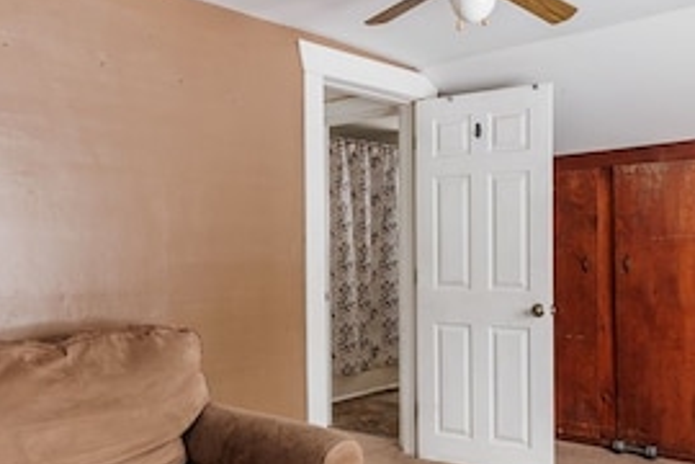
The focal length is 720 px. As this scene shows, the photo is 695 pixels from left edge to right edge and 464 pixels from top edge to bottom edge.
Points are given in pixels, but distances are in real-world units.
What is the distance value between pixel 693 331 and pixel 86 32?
11.4ft

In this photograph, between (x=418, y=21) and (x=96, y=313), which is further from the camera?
(x=418, y=21)

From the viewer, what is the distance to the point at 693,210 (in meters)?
4.03

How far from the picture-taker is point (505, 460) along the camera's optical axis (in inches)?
150

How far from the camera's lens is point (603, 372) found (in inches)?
171

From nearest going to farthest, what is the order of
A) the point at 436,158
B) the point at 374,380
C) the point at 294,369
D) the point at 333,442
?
1. the point at 333,442
2. the point at 294,369
3. the point at 436,158
4. the point at 374,380

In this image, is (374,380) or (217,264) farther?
(374,380)

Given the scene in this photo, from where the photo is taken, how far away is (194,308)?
3.12m

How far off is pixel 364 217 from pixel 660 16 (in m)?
2.82

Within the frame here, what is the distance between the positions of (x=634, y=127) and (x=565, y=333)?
1337 mm

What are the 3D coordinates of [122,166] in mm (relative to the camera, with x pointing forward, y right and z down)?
(2903, -893, -260)

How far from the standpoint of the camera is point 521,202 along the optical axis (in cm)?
379

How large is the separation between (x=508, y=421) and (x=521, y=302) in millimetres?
642

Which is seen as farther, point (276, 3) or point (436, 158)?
point (436, 158)

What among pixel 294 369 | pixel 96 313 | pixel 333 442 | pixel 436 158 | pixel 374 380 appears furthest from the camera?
pixel 374 380

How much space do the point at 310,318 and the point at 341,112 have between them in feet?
6.19

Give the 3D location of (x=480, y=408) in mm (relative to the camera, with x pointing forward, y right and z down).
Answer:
(3909, 736, 972)

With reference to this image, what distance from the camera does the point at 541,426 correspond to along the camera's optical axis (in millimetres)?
3696

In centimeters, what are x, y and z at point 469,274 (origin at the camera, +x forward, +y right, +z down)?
(398, 69, 24)

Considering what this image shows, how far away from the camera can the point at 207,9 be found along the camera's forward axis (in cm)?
323

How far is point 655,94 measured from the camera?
12.6ft

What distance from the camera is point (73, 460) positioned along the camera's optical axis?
215cm

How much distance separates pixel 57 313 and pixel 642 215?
3.24m
